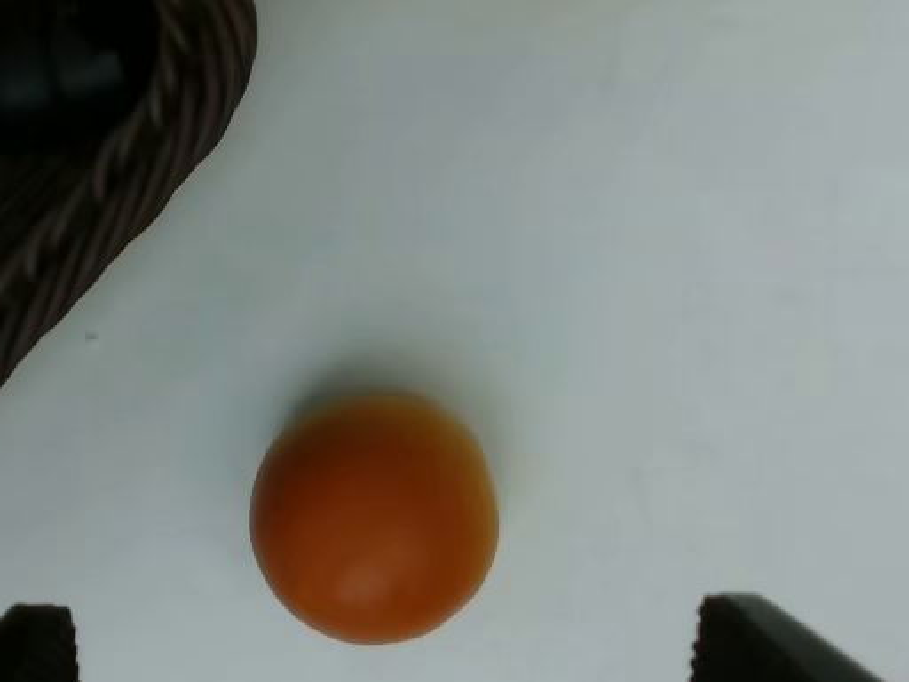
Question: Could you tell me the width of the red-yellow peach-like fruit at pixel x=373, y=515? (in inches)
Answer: 2.6 in

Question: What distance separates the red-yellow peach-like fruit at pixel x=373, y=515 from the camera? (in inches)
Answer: 10.6 in

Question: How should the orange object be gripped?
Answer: Gently, around its sides.

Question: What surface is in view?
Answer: A plain, whitish flat surface.

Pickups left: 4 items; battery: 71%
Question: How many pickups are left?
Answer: There are 4 items left to pick up.

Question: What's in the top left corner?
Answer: It's part of a dark brown woven item, like a basket rim.

